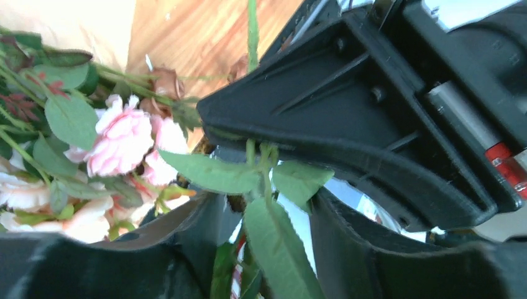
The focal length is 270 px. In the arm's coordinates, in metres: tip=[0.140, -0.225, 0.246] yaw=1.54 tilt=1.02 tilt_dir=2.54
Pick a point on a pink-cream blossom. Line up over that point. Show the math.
Pink-cream blossom: pixel (160, 174)
Spot straight below the gripper: (160, 156)
Gap right in the picture ≈ 0.000 m
Gap up in the picture ≈ -0.019 m
Picture right, in the arm's axes = (cos(yaw), sin(yaw)) = (cos(1.54), sin(1.54)) = (0.031, 1.000)
Picture up, in the arm's axes = (-sin(yaw), cos(yaw)) = (-1.000, 0.031)
Move = gap right × picture right + gap up × picture up = 0.000 × (0.031, 1.000) + (-0.019) × (-1.000, 0.031) = (0.019, -0.001) m
Target = tip + move = (0.140, -0.225) + (0.019, -0.001) = (0.159, -0.226) m
Length of the move = √(0.019² + (-0.001)²) = 0.019 m
Lined up before the move (within 0.02 m)? 0.019 < 0.02, so yes
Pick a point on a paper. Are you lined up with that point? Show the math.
Paper: pixel (84, 25)
Spot straight below the gripper: (160, 156)
Gap right in the picture ≈ -0.049 m
Gap up in the picture ≈ 0.135 m
Picture right, in the arm's axes = (cos(yaw), sin(yaw)) = (cos(1.54), sin(1.54)) = (0.031, 1.000)
Picture up, in the arm's axes = (-sin(yaw), cos(yaw)) = (-1.000, 0.031)
Move = gap right × picture right + gap up × picture up = -0.049 × (0.031, 1.000) + 0.135 × (-1.000, 0.031) = (-0.137, -0.045) m
Target = tip + move = (0.140, -0.225) + (-0.137, -0.045) = (0.003, -0.270) m
Length of the move = √((-0.137)² + (-0.045)²) = 0.144 m
Lined up (within 0.02 m)? 0.144 ≥ 0.02, so no
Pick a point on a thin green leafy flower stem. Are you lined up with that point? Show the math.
Thin green leafy flower stem: pixel (4, 136)
Spot straight below the gripper: (160, 156)
Gap right in the picture ≈ -0.114 m
Gap up in the picture ≈ 0.021 m
Picture right, in the arm's axes = (cos(yaw), sin(yaw)) = (cos(1.54), sin(1.54)) = (0.031, 1.000)
Picture up, in the arm's axes = (-sin(yaw), cos(yaw)) = (-1.000, 0.031)
Move = gap right × picture right + gap up × picture up = -0.114 × (0.031, 1.000) + 0.021 × (-1.000, 0.031) = (-0.025, -0.113) m
Target = tip + move = (0.140, -0.225) + (-0.025, -0.113) = (0.115, -0.338) m
Length of the move = √((-0.025)² + (-0.113)²) = 0.116 m
Lined up (within 0.02 m)? 0.116 ≥ 0.02, so no
